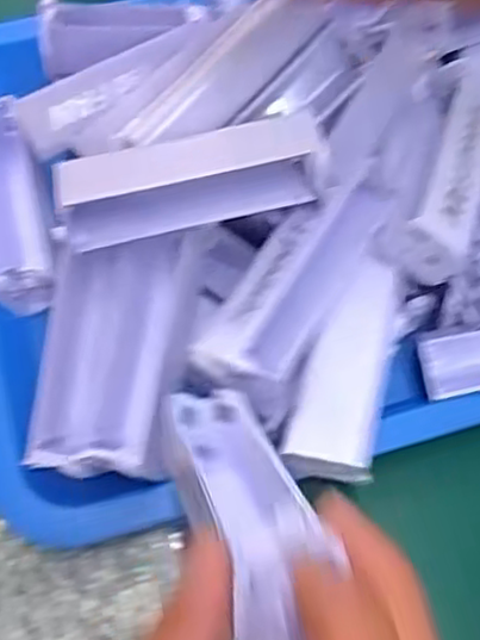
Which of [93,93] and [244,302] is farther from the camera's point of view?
[93,93]

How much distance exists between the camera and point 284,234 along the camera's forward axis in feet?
1.059

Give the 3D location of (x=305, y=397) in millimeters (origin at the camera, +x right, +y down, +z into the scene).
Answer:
(26, 29, 317)

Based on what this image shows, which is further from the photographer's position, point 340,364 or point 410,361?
point 410,361

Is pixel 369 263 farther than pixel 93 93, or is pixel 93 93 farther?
pixel 93 93

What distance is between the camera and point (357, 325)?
1.064ft

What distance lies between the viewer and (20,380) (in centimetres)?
36.4

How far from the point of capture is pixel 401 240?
0.323 metres

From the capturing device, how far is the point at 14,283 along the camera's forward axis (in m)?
0.356

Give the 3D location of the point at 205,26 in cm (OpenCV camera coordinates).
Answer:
(-1.5, -13.5, 36.5)

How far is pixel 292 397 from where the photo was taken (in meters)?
0.315

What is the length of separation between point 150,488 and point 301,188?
0.131 meters

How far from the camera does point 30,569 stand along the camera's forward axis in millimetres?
345

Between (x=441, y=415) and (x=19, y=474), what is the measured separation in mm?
172

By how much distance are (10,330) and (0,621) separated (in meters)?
0.121

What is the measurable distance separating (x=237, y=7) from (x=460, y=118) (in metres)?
0.111

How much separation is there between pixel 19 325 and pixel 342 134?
170mm

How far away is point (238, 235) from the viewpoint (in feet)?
1.197

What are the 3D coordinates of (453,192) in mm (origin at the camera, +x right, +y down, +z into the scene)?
(86, -52, 319)

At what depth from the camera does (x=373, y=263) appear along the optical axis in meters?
0.325
